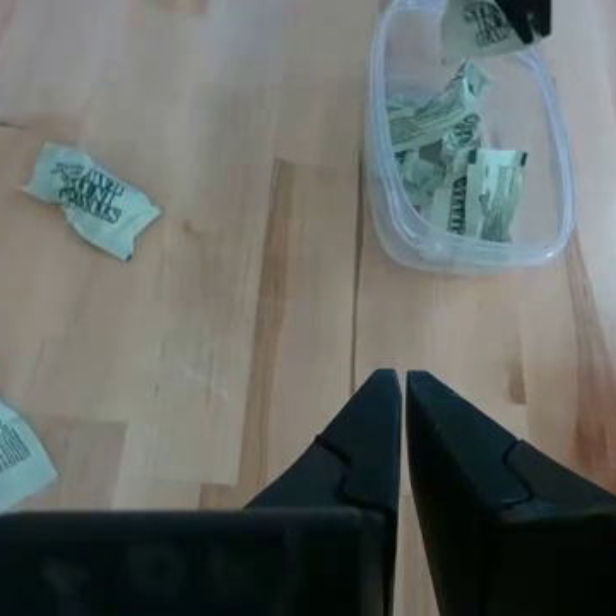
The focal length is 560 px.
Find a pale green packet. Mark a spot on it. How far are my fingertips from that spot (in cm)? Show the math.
Where the fingertips would meet: pixel (415, 399), depth ≈ 10.9 cm
Pale green packet: pixel (112, 211), depth ≈ 23.0 cm
Forward = object depth - fingertip depth = 23.0 - 10.9 = 12.1 cm
Right of the fingertips ≈ -11.3 cm
Down from the fingertips ≈ -5.7 cm
Total distance = sqrt(forward^2 + right^2 + down^2) = sqrt(12.1^2 + (-11.3)^2 + (-5.7)^2) = 17.5 cm
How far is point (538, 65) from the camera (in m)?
0.287
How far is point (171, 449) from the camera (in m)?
0.211
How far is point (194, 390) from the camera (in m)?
0.221
